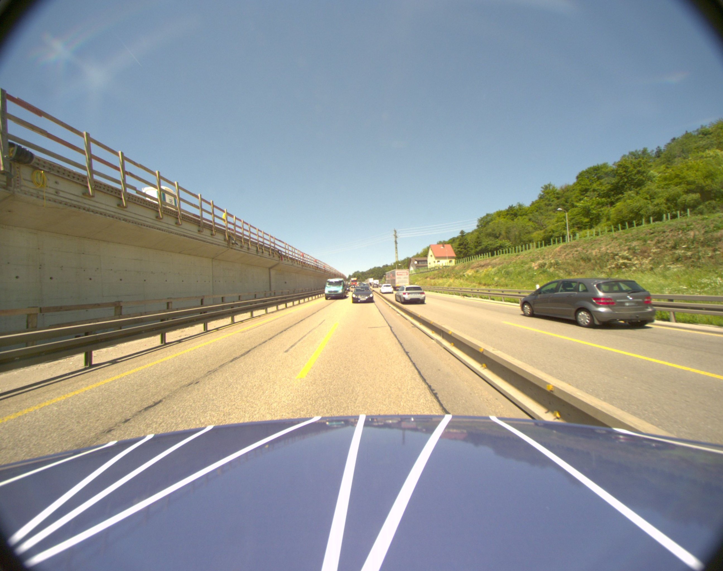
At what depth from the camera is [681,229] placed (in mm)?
20573

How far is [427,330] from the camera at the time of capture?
295 inches

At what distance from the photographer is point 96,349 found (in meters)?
5.32

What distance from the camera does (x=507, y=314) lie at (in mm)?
12553

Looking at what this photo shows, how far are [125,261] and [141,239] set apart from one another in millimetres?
1081

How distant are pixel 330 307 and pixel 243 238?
790 centimetres

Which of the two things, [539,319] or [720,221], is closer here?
[539,319]

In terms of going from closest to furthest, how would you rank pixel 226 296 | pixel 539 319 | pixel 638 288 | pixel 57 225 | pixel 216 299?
1. pixel 638 288
2. pixel 57 225
3. pixel 539 319
4. pixel 226 296
5. pixel 216 299

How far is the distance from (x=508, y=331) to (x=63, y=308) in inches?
570

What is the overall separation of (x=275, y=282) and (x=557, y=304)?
24475 millimetres

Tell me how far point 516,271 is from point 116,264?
38.2m

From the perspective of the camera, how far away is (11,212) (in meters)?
6.56

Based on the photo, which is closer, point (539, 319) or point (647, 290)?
point (647, 290)

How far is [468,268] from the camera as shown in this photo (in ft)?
160

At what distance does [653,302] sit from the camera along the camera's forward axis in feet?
20.8

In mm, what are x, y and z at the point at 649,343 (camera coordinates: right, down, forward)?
(7277, 1394, 6440)

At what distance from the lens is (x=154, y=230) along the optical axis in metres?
10.5

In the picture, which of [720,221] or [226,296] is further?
[720,221]

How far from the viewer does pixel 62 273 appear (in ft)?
26.8

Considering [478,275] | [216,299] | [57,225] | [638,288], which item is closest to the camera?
[638,288]

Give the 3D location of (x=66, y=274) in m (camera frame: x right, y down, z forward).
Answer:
(-9.65, -0.44, 8.27)

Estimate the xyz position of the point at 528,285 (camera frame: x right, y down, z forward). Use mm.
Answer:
(18706, -364, 28717)

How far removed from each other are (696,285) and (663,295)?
12618mm
